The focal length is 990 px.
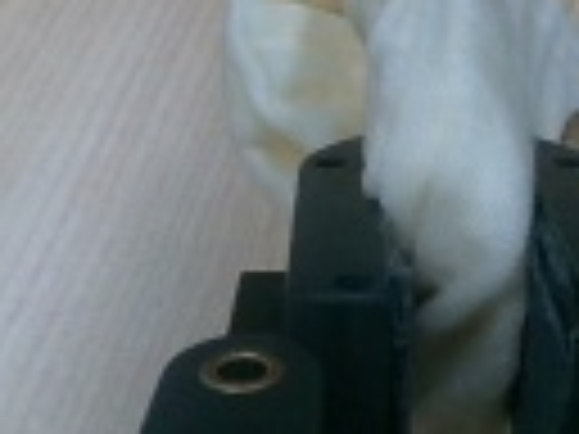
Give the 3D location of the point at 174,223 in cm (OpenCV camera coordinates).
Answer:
(-2.2, 0.1, 19.7)

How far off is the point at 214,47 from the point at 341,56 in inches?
3.33

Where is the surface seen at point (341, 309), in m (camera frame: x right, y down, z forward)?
(0.004, 0.008, 0.081)

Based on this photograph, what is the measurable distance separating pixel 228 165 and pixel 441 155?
107mm

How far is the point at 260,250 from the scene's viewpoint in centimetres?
19.3

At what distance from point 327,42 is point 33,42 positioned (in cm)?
10.3

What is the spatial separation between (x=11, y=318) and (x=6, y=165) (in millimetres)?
33

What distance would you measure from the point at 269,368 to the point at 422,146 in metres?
0.03

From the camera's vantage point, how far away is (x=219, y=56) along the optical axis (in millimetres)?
213

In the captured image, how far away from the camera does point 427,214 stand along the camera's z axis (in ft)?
0.32

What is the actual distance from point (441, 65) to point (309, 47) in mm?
35

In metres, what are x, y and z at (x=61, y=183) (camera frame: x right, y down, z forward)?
(-0.045, -0.007, 0.202)

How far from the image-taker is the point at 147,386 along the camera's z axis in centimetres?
18.3

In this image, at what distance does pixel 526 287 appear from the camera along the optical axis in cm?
9.6

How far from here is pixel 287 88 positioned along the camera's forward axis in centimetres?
13.4

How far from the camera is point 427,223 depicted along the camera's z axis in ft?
0.32

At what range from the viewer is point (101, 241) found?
0.20 metres

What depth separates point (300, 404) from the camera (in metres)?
0.07
